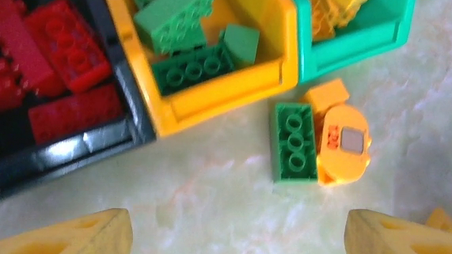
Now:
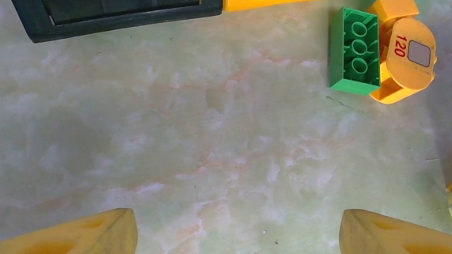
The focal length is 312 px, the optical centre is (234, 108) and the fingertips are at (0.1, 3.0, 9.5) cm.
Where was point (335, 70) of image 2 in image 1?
[276, 165]
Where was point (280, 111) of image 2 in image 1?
[228, 216]
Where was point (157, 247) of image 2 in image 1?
out of view
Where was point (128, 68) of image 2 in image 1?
[79, 202]
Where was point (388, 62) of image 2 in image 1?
[322, 157]
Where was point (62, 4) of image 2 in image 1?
[3, 173]
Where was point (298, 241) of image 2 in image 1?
out of view
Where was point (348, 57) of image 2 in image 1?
[286, 152]
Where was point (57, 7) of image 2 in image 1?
out of view
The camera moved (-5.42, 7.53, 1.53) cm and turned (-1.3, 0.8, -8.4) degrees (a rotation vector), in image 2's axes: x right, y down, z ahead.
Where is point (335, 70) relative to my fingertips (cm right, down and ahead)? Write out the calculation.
Same point in image 1: (276, 165)
Lens distortion: small
With the camera's turn undone = (276, 165) rotated by (1.3, -0.8, 8.4) degrees = (263, 163)
Shift in y = 163 - 70 = 93 px
Pixels from centre = 163 - 108 = 55 px
Depth = (focal length × move down - pixels from centre × move ahead) / shift = (312 × 7.53 - 55 × 1.53) / 93 = (2349.36 - 84.15) / 93 = 2265.21 / 93 = 24.4 cm
Right of the camera = (x - centre x) × depth / focal length = (335 - 234) × 24.4 / 312 = 7.9 cm
Down from the camera = (y - centre y) × depth / focal length = (70 - 108) × 24.4 / 312 = -3.0 cm
Offset = (right, down, depth) - fingertips = (7.9, -3.0, 24.4) - (0.1, 3.0, 9.5) = (7.8, -6.0, 14.9) cm
Is that point where the fingertips would close? no
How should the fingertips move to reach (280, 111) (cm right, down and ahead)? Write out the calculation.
Same point in image 1: (228, 216)
Lens distortion: small
With the camera's turn undone = (228, 216) rotated by (1.3, -0.8, 8.4) degrees = (209, 206)
Shift in y = 206 - 111 = 95 px
Pixels from centre = 206 - 108 = 98 px
Depth = (focal length × move down - pixels from centre × move ahead) / shift = (312 × 7.53 - 98 × 1.53) / 95 = (2349.36 - 149.94) / 95 = 2199.42 / 95 = 23.2 cm
Right of the camera = (x - centre x) × depth / focal length = (280 - 234) × 23.2 / 312 = 3.4 cm
Down from the camera = (y - centre y) × depth / focal length = (111 - 108) × 23.2 / 312 = 0.2 cm
Offset = (right, down, depth) - fingertips = (3.4, 0.2, 23.2) - (0.1, 3.0, 9.5) = (3.3, -2.8, 13.7) cm
Is that point where the fingertips would close? no
